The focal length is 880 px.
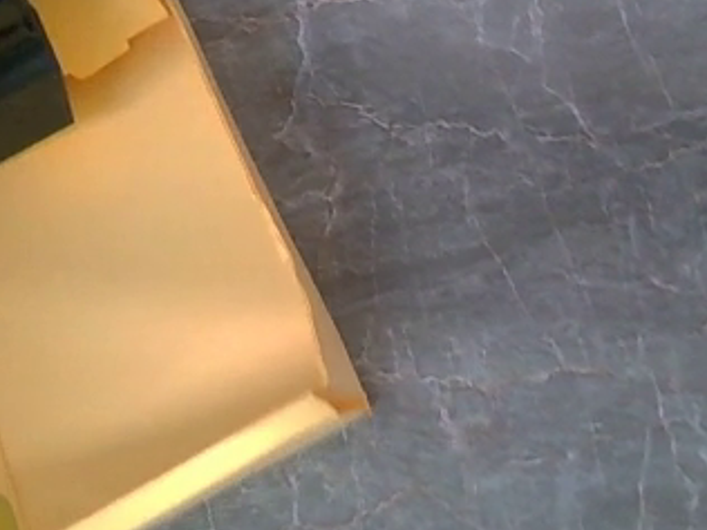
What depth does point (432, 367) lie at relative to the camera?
0.755 ft

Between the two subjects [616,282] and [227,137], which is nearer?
[616,282]

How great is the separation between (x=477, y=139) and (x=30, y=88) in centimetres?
11.5

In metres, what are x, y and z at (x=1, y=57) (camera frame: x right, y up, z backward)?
(-0.080, 0.048, -0.201)

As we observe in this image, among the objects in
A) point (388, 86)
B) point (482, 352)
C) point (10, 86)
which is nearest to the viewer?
point (10, 86)

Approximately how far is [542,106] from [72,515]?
17.0cm

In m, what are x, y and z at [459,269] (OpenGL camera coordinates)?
(0.029, -0.001, -0.234)

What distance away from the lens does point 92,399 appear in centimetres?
25.3

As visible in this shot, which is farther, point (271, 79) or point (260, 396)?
point (271, 79)

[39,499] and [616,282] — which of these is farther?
[39,499]

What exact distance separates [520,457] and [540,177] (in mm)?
73

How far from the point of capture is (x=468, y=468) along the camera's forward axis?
222mm

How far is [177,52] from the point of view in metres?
0.270

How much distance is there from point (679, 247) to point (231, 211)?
12.4 cm

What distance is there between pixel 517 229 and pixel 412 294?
33 mm

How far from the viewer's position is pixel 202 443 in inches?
9.53

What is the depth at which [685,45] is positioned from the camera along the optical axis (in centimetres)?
23.0

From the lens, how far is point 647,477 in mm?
210

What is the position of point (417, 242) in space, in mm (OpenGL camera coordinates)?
(18, 6, -238)

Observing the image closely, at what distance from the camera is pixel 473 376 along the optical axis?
22.7cm

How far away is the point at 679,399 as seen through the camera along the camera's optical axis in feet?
0.696

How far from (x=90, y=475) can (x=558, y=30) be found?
7.06 inches

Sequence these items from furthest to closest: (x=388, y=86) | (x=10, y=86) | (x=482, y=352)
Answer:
(x=388, y=86) > (x=482, y=352) > (x=10, y=86)
